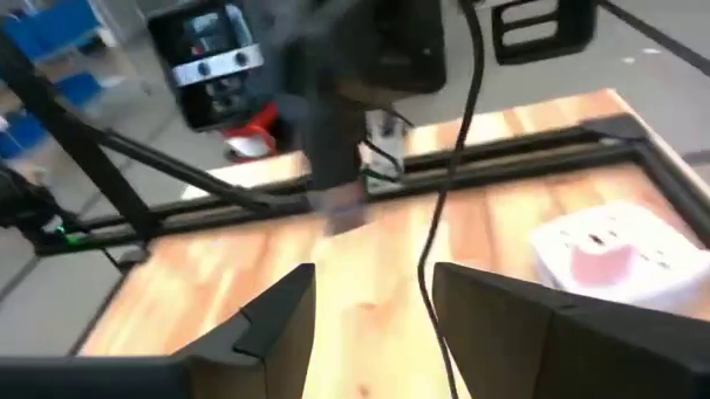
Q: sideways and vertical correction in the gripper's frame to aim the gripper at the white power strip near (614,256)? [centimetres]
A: 20.8 centimetres right; 8.1 centimetres down
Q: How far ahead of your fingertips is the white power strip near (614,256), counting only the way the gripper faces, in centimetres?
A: 17.0 centimetres
